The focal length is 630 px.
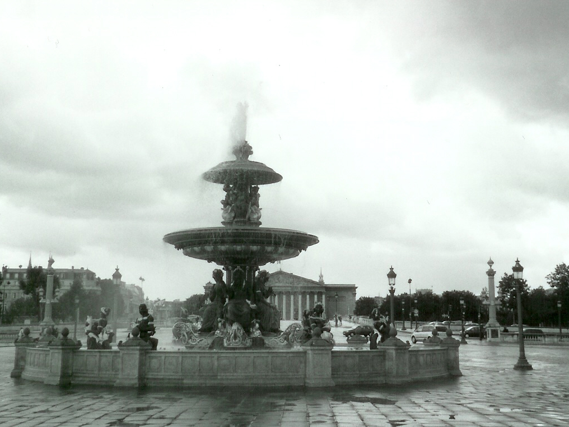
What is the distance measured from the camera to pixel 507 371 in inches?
790

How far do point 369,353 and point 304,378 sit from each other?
1.78 m

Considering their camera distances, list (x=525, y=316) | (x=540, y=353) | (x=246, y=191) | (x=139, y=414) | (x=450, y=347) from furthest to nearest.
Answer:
(x=525, y=316)
(x=540, y=353)
(x=246, y=191)
(x=450, y=347)
(x=139, y=414)

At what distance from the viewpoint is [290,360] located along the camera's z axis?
1406 centimetres

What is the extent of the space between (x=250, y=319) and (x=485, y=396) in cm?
841

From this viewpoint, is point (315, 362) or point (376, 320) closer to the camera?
point (315, 362)

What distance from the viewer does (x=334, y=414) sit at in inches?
404

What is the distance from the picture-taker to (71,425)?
9.34 m

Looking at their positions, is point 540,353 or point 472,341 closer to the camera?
point 540,353

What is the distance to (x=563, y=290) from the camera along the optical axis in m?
66.3

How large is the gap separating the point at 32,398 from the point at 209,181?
1046 cm

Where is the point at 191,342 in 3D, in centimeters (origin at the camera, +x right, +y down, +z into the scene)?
(-288, 398, 1959)

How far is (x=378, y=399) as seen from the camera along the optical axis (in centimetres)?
1200

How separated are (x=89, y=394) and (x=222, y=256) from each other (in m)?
8.03

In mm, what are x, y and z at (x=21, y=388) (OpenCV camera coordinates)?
(-6002, 3983, 14508)

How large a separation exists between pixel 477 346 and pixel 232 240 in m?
27.0

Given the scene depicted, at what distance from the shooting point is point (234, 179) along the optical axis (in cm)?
2104

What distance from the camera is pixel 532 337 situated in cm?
4808

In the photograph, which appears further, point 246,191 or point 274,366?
point 246,191

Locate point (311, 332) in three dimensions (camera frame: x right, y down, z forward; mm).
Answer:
(815, 3631, 19350)

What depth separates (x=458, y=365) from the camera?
17.5 metres

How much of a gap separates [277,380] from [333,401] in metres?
2.41

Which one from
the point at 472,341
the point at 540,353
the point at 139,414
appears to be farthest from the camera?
the point at 472,341
